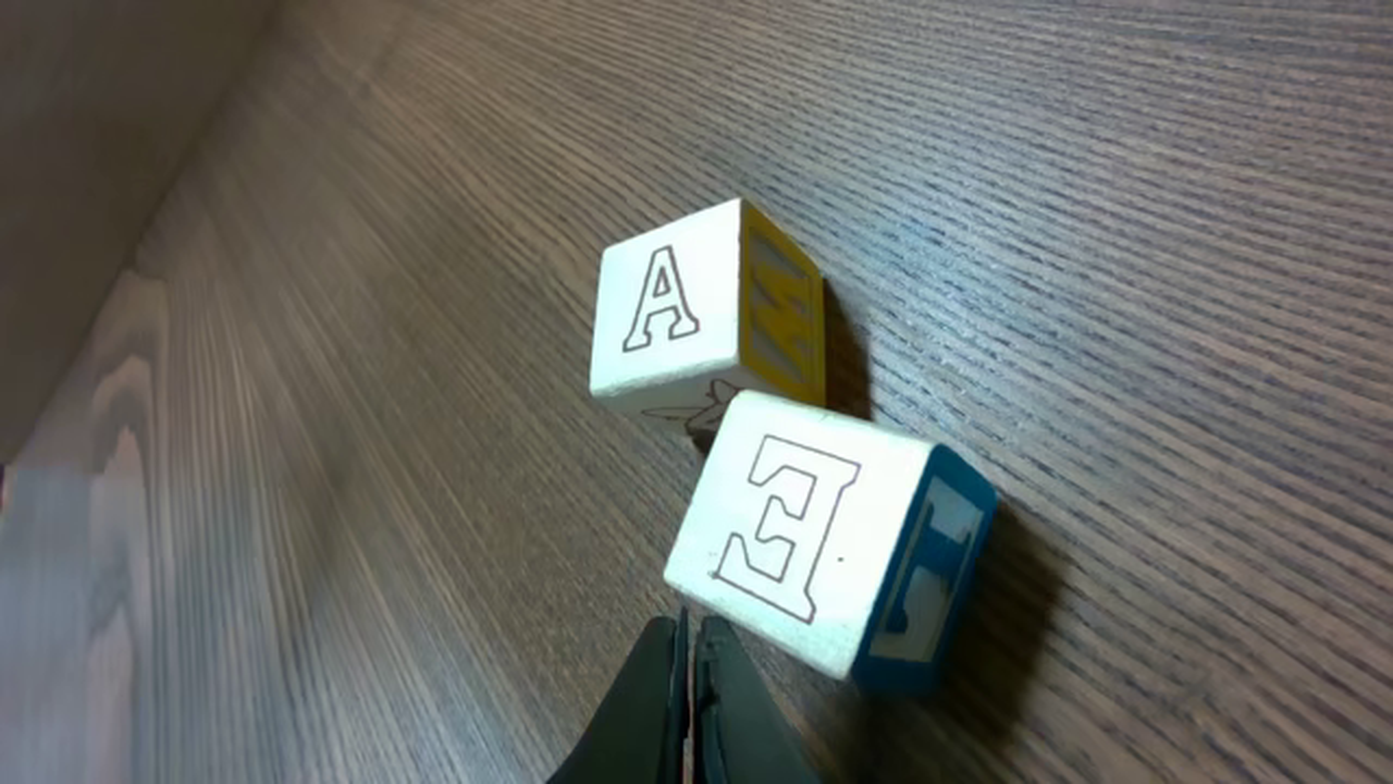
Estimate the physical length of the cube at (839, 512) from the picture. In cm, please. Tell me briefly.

Roughly 4.1 cm at its longest.

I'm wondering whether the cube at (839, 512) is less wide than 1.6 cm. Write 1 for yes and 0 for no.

0

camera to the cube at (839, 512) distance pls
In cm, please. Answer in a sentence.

I'd estimate 8.6 cm.

